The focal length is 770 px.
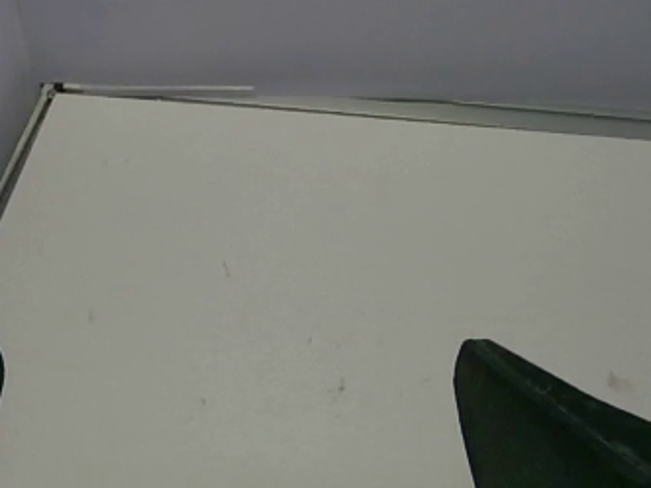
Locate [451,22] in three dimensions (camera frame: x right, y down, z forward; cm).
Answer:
(10.8, -19.2, 68.0)

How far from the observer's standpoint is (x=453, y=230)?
623 millimetres

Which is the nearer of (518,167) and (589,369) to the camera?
(589,369)

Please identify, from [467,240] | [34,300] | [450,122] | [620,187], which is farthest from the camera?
[450,122]

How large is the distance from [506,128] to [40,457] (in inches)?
18.84

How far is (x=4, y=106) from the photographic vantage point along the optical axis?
68.1 centimetres

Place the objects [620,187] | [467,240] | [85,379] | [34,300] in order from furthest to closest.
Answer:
1. [620,187]
2. [467,240]
3. [34,300]
4. [85,379]

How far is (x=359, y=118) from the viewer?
2.310 ft

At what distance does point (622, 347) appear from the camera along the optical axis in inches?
21.98

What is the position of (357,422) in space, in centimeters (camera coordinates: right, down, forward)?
(2.1, 11.9, 51.2)

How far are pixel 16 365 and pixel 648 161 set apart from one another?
541mm

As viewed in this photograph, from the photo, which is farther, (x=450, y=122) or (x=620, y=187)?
(x=450, y=122)

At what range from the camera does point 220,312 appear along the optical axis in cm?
56.3

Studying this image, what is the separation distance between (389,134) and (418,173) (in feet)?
0.174

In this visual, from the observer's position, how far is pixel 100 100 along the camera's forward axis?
71.1cm

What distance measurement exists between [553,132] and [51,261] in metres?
0.449

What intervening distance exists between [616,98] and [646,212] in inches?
5.65

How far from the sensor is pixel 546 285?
59.2 centimetres

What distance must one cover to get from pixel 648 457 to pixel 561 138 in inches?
25.22

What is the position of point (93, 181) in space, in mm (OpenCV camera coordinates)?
(-199, -54, 644)

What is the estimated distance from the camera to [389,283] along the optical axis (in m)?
0.587

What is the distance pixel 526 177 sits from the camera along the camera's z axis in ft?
2.177
